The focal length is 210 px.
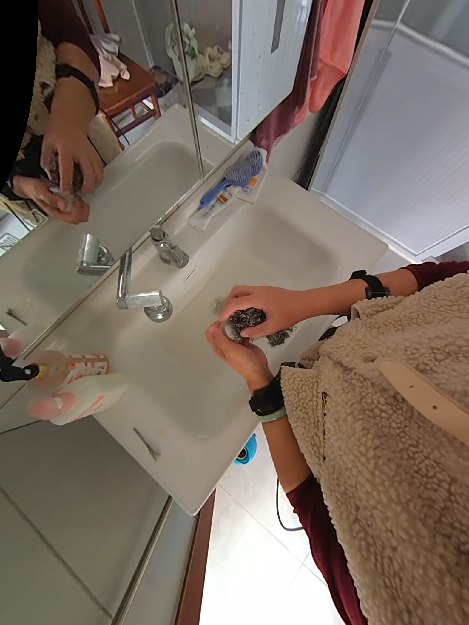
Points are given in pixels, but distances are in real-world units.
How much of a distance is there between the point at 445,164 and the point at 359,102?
1.806 ft

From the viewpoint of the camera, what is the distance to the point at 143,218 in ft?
2.33

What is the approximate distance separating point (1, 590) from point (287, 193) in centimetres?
101.9

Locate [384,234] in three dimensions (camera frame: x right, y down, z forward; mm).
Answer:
(1110, -579, 1528)

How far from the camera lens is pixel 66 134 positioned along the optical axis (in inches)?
15.36

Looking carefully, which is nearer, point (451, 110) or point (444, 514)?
point (444, 514)

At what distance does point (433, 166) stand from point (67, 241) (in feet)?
5.67

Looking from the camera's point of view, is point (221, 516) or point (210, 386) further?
point (221, 516)

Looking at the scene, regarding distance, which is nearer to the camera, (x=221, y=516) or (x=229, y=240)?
(x=229, y=240)

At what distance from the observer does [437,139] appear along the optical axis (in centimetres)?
100.9

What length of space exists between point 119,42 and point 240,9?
832 mm

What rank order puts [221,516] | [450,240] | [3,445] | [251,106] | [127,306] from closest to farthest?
1. [127,306]
2. [3,445]
3. [221,516]
4. [450,240]
5. [251,106]

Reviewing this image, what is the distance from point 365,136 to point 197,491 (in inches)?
69.19

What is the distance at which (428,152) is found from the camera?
107.1 centimetres

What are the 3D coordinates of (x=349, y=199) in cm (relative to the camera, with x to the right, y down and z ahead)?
(84.1, -82.5, 150.9)

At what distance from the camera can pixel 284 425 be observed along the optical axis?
1.076 feet

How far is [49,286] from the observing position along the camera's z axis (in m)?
0.54

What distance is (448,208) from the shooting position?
1.20 meters

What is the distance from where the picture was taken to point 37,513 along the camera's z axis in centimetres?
47.9

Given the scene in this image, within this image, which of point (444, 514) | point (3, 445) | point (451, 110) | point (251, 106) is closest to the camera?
point (444, 514)

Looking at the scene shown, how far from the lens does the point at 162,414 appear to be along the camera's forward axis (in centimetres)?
47.5

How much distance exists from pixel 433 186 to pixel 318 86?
1065mm

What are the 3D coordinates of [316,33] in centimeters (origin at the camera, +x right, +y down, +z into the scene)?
(18.6, -63.4, 46.8)
